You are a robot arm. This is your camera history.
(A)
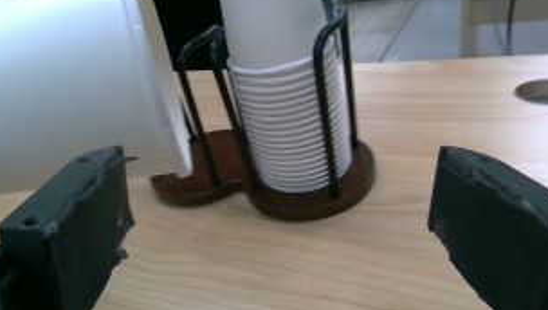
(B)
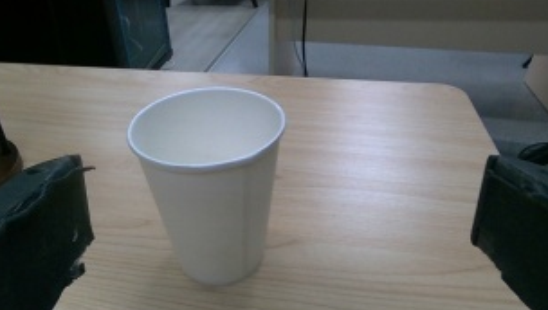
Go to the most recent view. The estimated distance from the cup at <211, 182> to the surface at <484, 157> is 246 millimeters.
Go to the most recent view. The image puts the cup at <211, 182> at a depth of 165 millimeters.
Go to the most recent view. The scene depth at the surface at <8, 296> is 59 millimeters.
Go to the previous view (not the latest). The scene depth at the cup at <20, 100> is 100 millimeters.
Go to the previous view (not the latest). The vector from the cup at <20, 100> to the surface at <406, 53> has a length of 2271 millimeters.
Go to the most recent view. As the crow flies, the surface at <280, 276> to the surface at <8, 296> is 177 millimeters.
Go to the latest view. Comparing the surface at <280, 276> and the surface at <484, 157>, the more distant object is the surface at <484, 157>.
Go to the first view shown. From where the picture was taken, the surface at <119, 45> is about 100 millimeters away.
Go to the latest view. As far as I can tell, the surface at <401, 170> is 304 millimeters from the camera.
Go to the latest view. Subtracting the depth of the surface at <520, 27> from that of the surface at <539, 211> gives -1293 millimeters.
